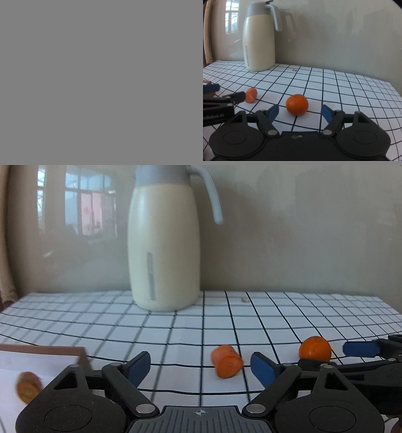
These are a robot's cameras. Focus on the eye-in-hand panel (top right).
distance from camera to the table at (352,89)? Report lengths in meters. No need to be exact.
0.26 m
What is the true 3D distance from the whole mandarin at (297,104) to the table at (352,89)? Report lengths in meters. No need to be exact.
0.20 m
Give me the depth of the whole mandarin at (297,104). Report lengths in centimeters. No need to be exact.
16 cm
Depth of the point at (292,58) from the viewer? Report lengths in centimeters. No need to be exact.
40 cm
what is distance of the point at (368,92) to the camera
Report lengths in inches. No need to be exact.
10 in
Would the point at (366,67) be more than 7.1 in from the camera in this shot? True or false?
true
